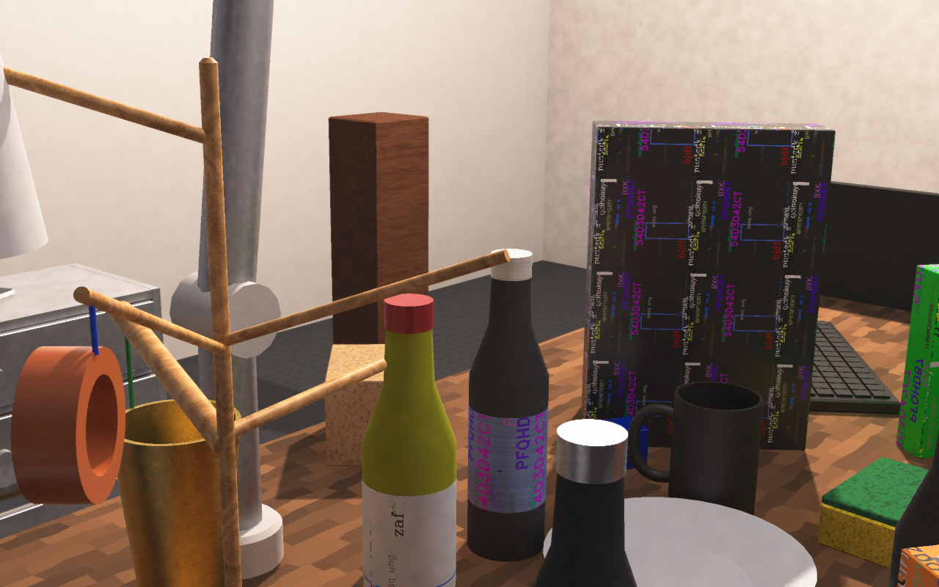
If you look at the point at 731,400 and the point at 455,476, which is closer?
the point at 455,476

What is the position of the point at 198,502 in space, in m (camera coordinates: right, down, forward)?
(-0.148, 0.114, 0.602)

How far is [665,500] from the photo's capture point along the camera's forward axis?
883mm

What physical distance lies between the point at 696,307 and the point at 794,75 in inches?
133.13

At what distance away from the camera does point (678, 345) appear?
1022 millimetres

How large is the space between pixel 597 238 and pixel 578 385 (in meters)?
0.265

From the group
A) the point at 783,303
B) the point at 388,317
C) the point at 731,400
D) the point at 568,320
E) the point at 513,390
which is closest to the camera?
the point at 388,317

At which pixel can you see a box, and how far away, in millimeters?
(705,267), 1002 millimeters

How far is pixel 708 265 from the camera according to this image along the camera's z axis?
1002mm

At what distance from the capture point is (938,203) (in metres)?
1.476

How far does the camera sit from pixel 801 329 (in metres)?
1.014

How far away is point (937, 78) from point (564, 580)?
378.5 centimetres

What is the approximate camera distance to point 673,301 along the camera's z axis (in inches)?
39.81

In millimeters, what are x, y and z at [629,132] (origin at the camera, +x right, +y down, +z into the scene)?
(141, -142, 973)

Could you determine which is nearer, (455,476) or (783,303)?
(455,476)

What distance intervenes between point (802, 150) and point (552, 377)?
40.1cm

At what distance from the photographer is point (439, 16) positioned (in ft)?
14.005

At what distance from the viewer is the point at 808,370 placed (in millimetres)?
1024
